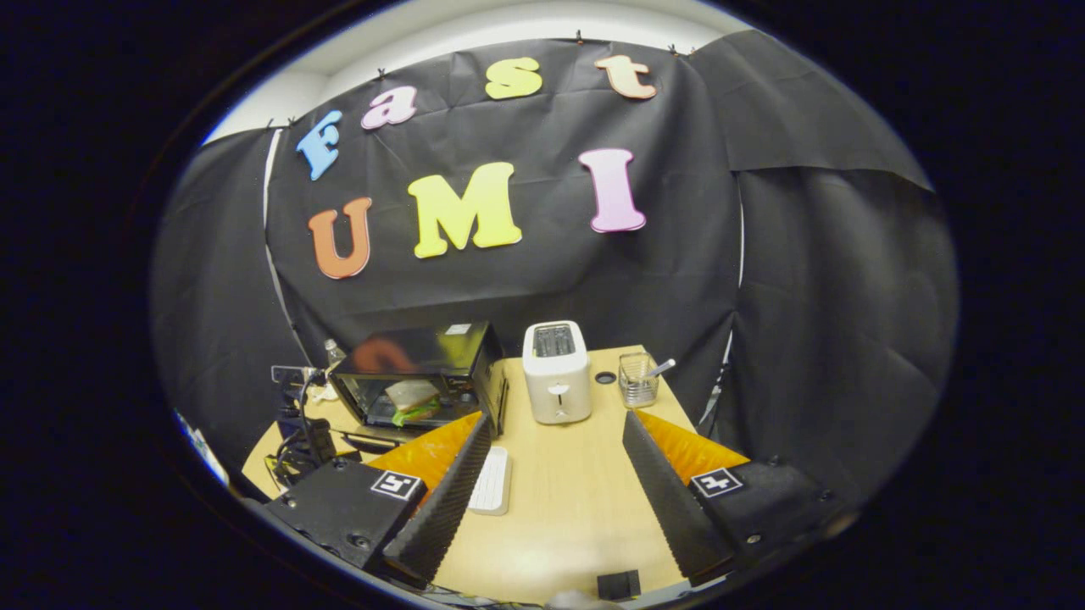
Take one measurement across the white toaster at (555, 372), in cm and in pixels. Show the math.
Physical size ~ 11.8 cm
Edges: (524, 378), (589, 367)
Size in the image = sqrt((589 - 524)**2 + (378 - 367)**2) = 66 px
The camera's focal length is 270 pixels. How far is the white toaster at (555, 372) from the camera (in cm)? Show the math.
Depth = focal length * physical size / size in the image = 270 * 11.8 / 66 = 48.3 cm
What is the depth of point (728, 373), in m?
0.87
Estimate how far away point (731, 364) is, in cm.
85.4
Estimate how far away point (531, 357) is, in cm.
50.5
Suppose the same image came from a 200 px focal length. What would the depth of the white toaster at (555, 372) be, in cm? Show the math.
Depth = focal length * physical size / size in the image = 200 * 11.8 / 66 = 35.8 cm
